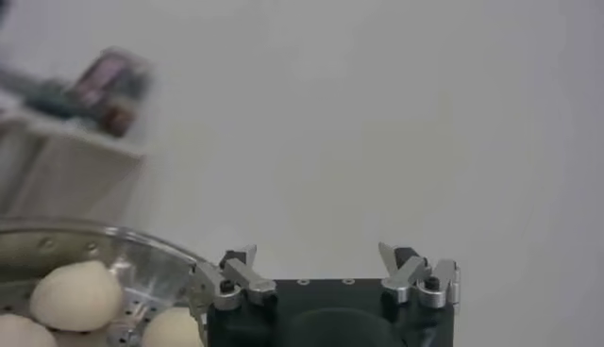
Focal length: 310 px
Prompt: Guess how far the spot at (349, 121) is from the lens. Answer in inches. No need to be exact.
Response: Looks like 24 in.

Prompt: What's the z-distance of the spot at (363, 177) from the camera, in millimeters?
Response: Roughly 562 mm from the viewpoint.

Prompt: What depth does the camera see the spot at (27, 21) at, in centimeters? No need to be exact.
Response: Roughly 90 cm from the viewpoint.

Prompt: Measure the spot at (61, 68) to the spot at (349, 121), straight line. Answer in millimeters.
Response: About 945 mm apart.

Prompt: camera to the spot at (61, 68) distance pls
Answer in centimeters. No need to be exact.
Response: That's 96 cm.

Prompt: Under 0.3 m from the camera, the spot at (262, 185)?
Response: No.

